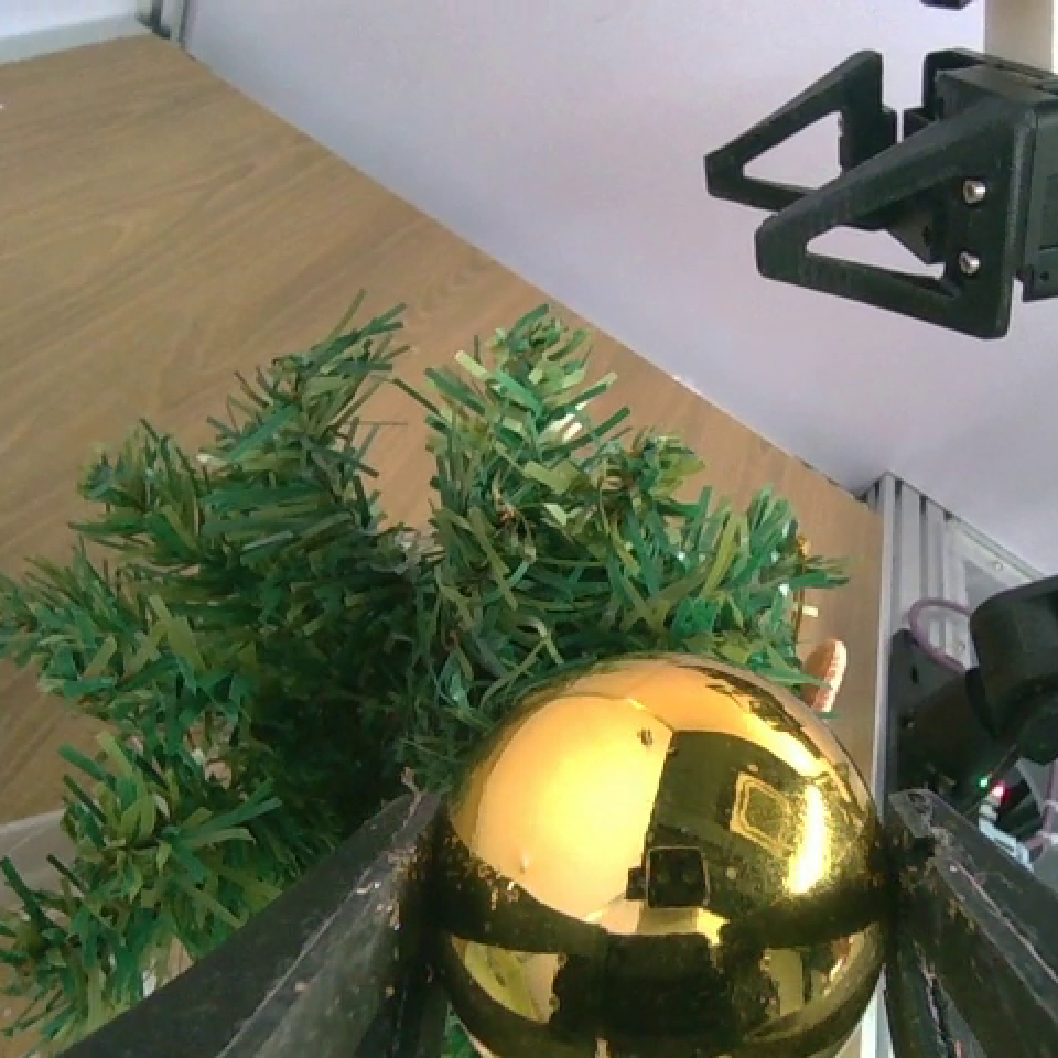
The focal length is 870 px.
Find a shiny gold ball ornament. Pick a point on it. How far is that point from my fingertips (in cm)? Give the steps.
Where the fingertips would meet: at (667, 848), depth ≈ 9.5 cm
Shiny gold ball ornament: at (660, 849), depth ≈ 7.7 cm
Ahead = object depth − fingertip depth = 7.7 − 9.5 = -1.8 cm
Right of the fingertips ≈ -0.1 cm
Down from the fingertips ≈ -0.6 cm
Straight-line distance = √(ahead² + right² + down²) = √((-1.8)² + (-0.1)² + (-0.6)²) = 1.9 cm
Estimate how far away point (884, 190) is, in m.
0.250
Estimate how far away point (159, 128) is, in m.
0.582
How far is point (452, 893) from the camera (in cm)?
8.2
